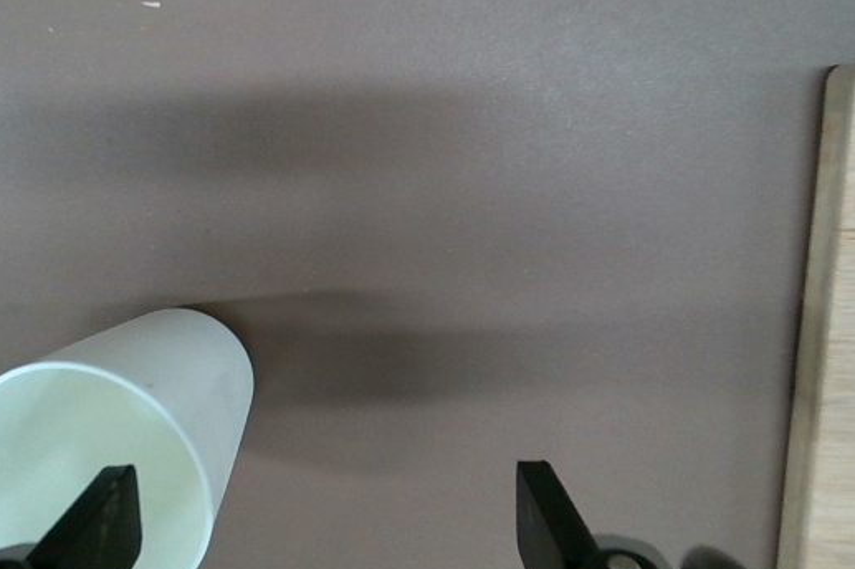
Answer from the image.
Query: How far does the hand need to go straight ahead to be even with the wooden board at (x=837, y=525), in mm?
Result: About 53 mm, forward only.
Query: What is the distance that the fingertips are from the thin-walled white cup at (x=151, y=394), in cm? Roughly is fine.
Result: 5 cm, roughly.
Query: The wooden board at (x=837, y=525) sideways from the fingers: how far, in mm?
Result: I'd say 177 mm to the right.
